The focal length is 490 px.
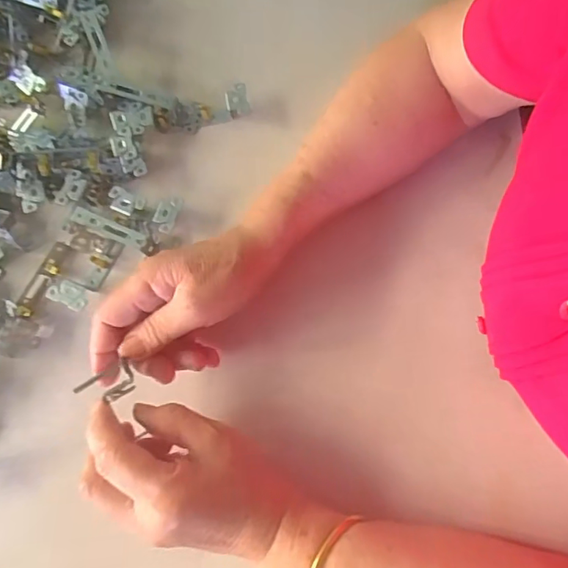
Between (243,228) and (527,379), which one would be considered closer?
(527,379)

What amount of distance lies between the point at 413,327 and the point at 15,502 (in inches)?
13.12

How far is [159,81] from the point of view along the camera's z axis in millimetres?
481

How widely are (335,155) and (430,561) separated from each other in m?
0.292

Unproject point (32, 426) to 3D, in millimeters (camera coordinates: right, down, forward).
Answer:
(-194, 110, 418)

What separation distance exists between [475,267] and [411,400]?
0.122m

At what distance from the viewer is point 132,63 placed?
1.582 ft

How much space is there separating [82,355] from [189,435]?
0.137m

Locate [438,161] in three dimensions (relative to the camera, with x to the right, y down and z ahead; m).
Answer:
(0.138, -0.109, 0.414)

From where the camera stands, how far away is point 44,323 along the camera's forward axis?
43.5 cm

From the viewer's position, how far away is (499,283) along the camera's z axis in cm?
31.2

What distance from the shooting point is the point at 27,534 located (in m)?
0.402

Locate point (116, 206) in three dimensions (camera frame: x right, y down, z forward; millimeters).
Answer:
(-140, -68, 430)

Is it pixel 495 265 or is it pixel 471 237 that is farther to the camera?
pixel 471 237

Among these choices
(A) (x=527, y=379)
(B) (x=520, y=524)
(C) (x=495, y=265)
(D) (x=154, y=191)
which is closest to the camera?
(A) (x=527, y=379)

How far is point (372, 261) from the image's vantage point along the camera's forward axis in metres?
0.410

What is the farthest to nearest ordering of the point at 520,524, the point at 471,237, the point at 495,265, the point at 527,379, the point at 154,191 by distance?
the point at 154,191 > the point at 471,237 > the point at 520,524 > the point at 495,265 > the point at 527,379

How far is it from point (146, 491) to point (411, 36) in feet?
1.224

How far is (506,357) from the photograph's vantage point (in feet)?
0.996

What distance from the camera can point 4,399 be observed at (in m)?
0.426

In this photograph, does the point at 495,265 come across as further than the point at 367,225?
No

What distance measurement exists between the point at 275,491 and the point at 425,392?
137mm

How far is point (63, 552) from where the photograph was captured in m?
0.395
